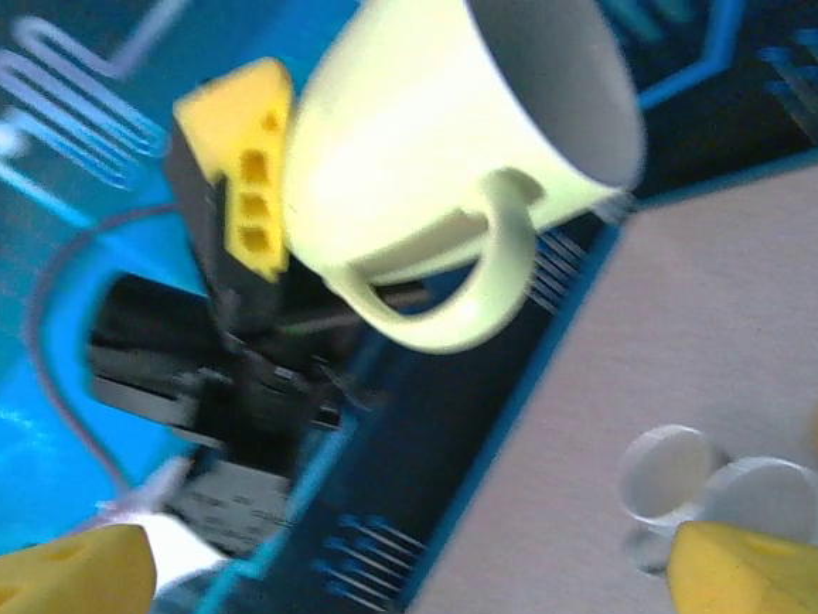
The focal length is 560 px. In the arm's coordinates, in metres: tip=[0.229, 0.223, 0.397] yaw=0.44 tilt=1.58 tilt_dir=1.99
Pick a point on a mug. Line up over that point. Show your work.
Mug: pixel (413, 142)
Spot straight below the gripper: below the picture
Error right in the picture ≈ 0.047 m
Error up in the picture ≈ 0.071 m
Picture right, in the arm's axes = (cos(yaw), sin(yaw)) = (cos(0.44), sin(0.44)) = (0.905, 0.426)
Picture up, in the arm's axes = (-sin(yaw), cos(yaw)) = (-0.426, 0.905)
Move = error right × picture right + error up × picture up = 0.047 × (0.905, 0.426) + 0.071 × (-0.426, 0.905) = (0.012, 0.084) m
Target = tip + move = (0.229, 0.223) + (0.012, 0.084) = (0.241, 0.307) m
Distance to move = √(0.012² + 0.084²) = 0.085 m
Lined up already (within 0.02 m)? 0.085 ≥ 0.02, so no
